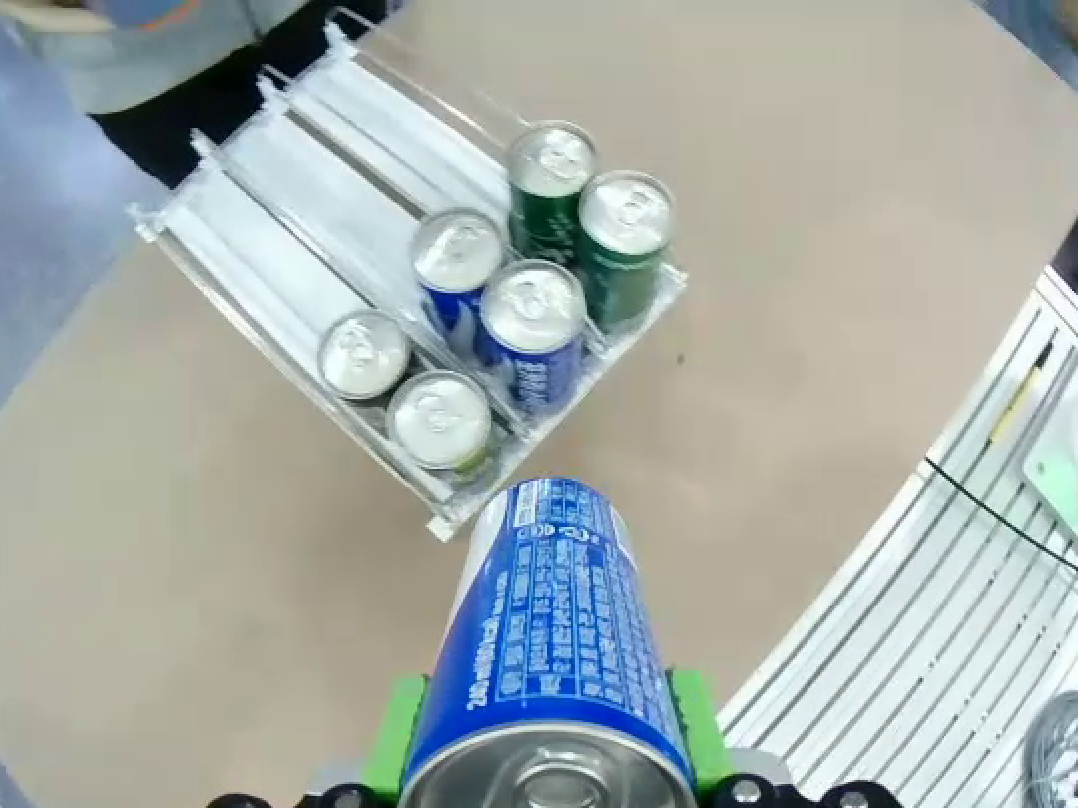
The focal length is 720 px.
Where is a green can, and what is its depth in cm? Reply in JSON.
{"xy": [625, 204], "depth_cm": 36.6}
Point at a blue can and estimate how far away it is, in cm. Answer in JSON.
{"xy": [545, 807], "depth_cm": 10.3}
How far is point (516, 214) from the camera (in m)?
0.407
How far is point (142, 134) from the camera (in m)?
0.592
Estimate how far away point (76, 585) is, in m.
0.478
